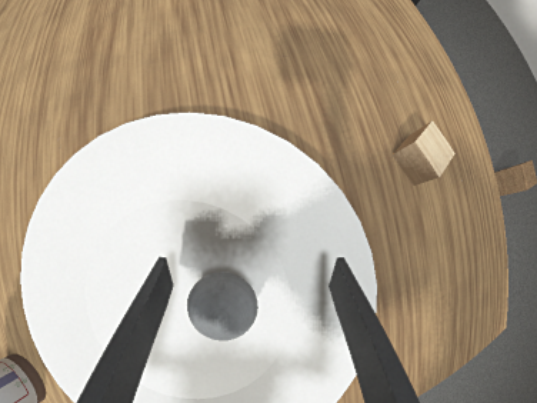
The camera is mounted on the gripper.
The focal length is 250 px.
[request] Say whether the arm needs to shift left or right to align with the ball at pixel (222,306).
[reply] Hmm, left.
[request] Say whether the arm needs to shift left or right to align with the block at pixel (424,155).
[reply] Hmm, right.
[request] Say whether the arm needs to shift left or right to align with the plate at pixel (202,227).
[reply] Hmm, left.
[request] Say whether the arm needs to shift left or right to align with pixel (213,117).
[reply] Hmm, left.
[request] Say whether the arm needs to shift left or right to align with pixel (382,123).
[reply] Hmm, right.
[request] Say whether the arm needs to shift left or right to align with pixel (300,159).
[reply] Hmm, right.
